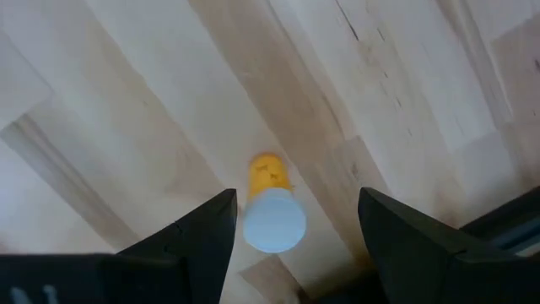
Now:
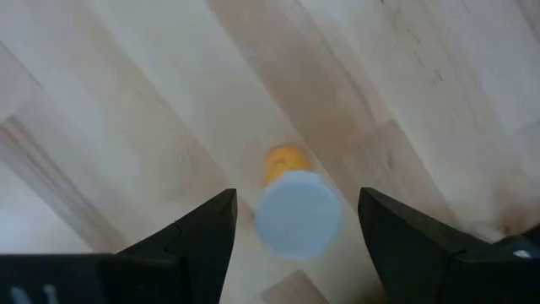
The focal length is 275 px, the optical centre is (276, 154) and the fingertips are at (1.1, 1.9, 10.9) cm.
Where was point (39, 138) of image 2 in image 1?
[49, 133]
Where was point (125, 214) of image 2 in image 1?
[124, 202]
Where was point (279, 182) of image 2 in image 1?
[261, 190]
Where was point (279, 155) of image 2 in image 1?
[262, 163]
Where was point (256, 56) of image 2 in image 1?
[248, 77]
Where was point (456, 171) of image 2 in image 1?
[406, 179]
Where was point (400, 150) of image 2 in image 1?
[362, 161]
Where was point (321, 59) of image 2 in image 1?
[303, 83]
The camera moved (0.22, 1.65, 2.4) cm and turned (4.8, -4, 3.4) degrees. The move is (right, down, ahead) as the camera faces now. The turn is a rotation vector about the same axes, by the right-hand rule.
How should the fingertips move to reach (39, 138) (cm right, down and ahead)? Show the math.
In image 1: (49, 133)
Lens distortion: small
Without the rotation = (49, 133) rotated by (-4.8, 4, -3.4) degrees = (80, 169)
Disparity in x = 80 - 39 = 41 px
Pixels from centre = 80 - 276 = -196 px
Depth = (focal length * move right - pixels from centre * move ahead) / disparity = (275 * 0.22 - (-196) * 2.4) / 41 = (60.5 - (-470.4)) / 41 = 530.9 / 41 = 12.9 cm
Right of the camera ≈ -11.3 cm
Down from the camera ≈ -0.8 cm
From the fingertips = (right, down, depth) - fingertips = (-11.3, -0.8, 12.9) - (1.1, 1.9, 10.9) = (-12.4, -2.7, 2.0) cm
Is that point where the fingertips would close? no
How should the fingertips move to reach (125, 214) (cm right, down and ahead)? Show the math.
In image 1: (124, 202)
Lens distortion: small
Without the rotation = (124, 202) rotated by (-4.8, 4, -3.4) degrees = (149, 232)
Disparity in x = 149 - 125 = 24 px
Pixels from centre = 149 - 276 = -127 px
Depth = (focal length * move right - pixels from centre * move ahead) / disparity = (275 * 0.22 - (-127) * 2.4) / 24 = (60.5 - (-304.8)) / 24 = 365.3 / 24 = 15.2 cm
Right of the camera = (x - centre x) * depth / focal length = (125 - 276) * 15.2 / 275 = -8.3 cm
Down from the camera = (y - centre y) * depth / focal length = (214 - 154) * 15.2 / 275 = 3.3 cm
From the fingertips = (right, down, depth) - fingertips = (-8.3, 3.3, 15.2) - (1.1, 1.9, 10.9) = (-9.4, 1.4, 4.3) cm
Is that point where the fingertips would close? no
